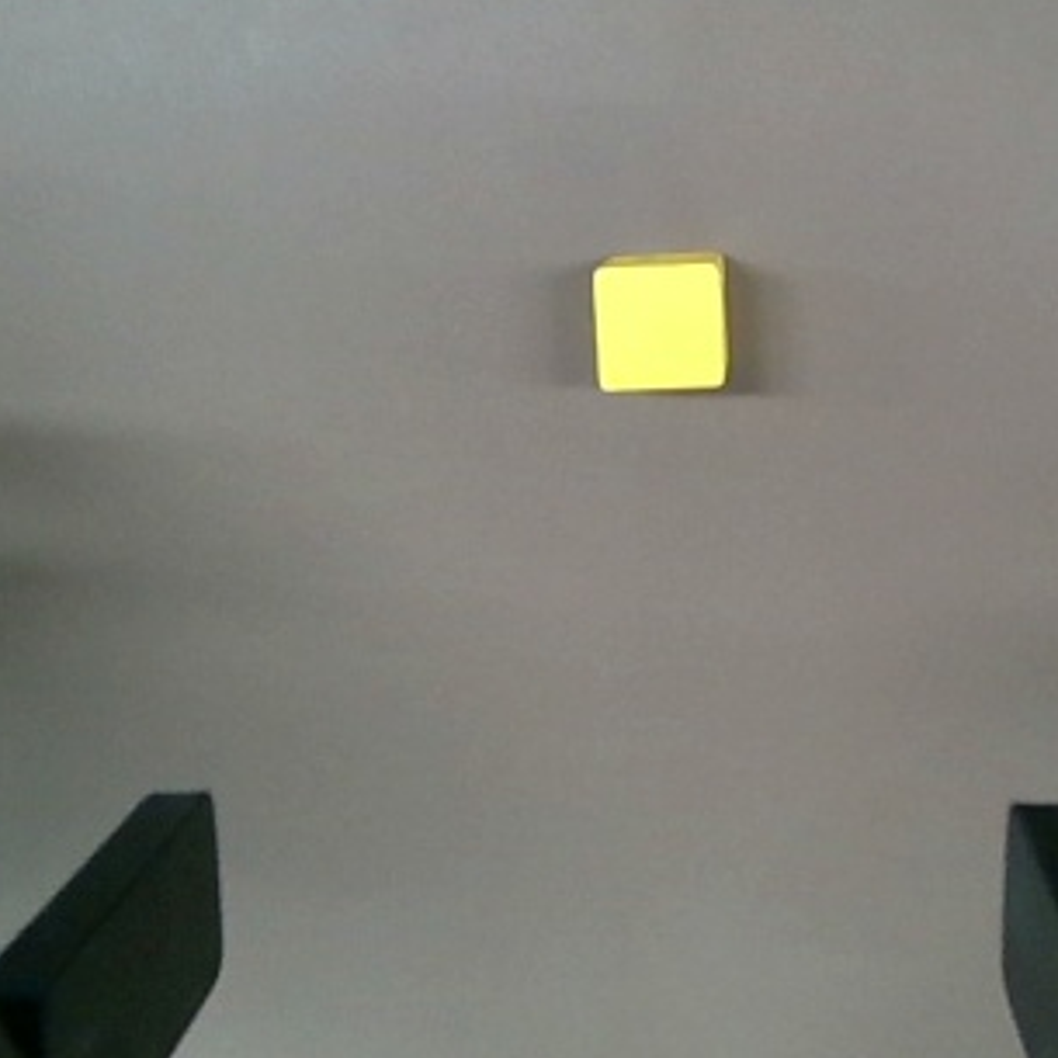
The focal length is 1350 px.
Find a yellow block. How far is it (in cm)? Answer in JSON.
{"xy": [660, 306], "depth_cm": 52.7}
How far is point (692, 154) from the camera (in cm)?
56.4
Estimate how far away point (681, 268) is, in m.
0.525
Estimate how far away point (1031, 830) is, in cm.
15.5
